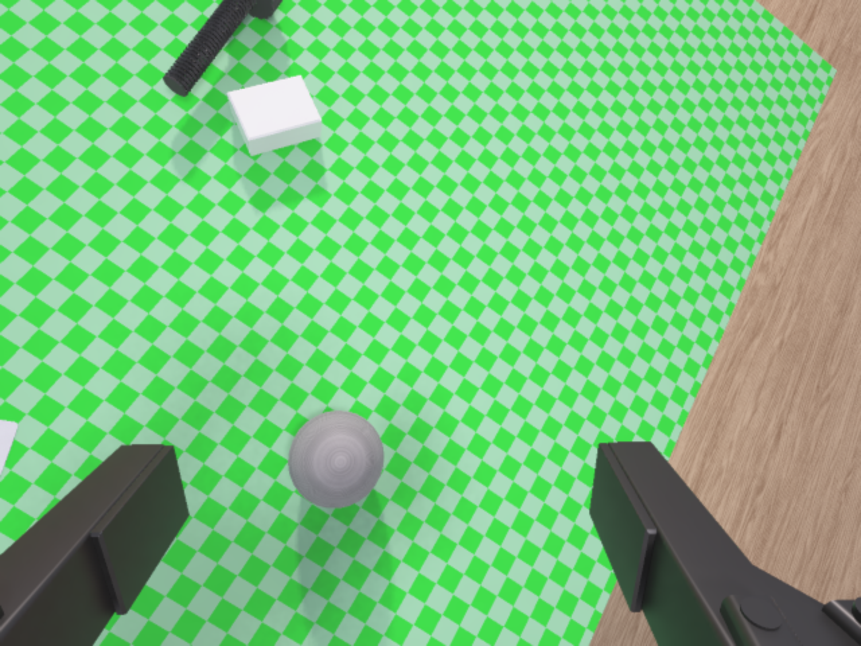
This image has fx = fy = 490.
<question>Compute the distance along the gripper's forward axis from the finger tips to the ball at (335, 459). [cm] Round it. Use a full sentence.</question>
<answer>Only counting the approach direction, the ball at (335, 459) is forward of the fingertip plane by 18 centimeters.</answer>
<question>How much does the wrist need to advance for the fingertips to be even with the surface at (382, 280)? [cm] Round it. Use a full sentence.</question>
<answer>Ignoring sideways offset, the surface at (382, 280) is ahead of the fingertips along the gripper's axis by 31 centimeters.</answer>
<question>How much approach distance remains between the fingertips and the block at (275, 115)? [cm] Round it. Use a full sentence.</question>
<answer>Only counting the approach direction, the block at (275, 115) is forward of the fingertip plane by 34 centimeters.</answer>
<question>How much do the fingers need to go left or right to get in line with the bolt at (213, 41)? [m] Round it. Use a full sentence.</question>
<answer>The left/right gap between the gripper fingers and the bolt at (213, 41) measures 0.16 meters left.</answer>
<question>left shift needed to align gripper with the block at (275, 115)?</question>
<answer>yes</answer>
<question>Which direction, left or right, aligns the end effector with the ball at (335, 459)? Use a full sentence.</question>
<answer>Relative to my fingers, the ball at (335, 459) is on my left.</answer>
